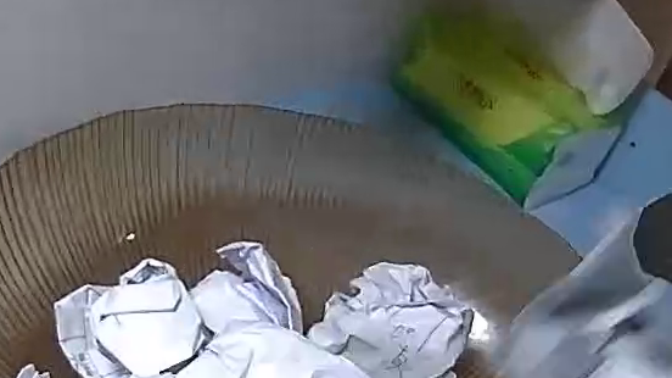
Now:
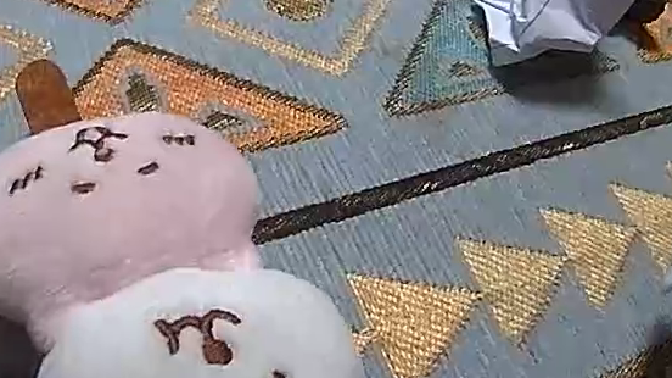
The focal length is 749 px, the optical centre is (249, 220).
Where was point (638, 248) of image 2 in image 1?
out of view
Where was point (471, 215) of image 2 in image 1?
out of view
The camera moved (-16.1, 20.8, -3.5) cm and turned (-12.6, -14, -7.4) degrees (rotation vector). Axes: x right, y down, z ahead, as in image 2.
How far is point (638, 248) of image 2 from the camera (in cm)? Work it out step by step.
Same point in image 1: out of view, so can't triangulate
Depth by eye ~ 16.8 cm
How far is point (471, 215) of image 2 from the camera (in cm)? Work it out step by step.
Same point in image 1: out of view, so can't triangulate
Depth by eye ~ 16.5 cm
